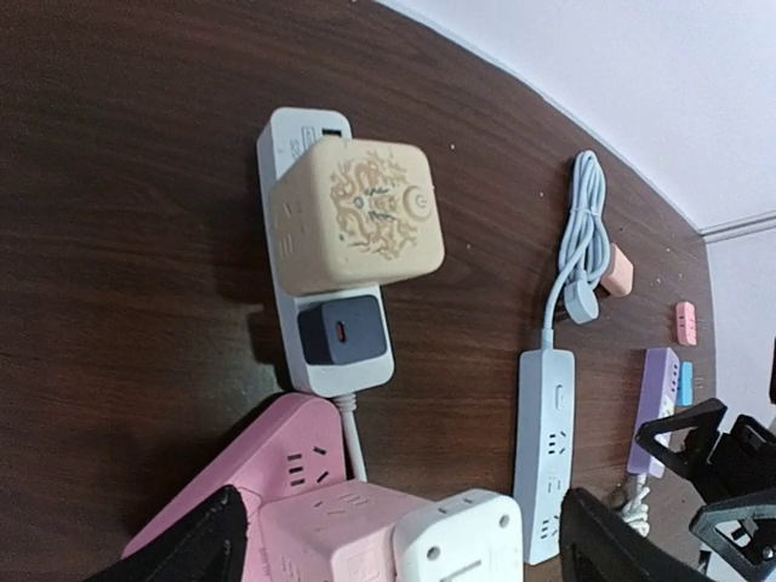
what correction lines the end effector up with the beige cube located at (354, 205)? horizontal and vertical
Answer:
18 millimeters to the left, 59 millimeters up.
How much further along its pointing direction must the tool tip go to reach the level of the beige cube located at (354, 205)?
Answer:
About 87 millimeters.
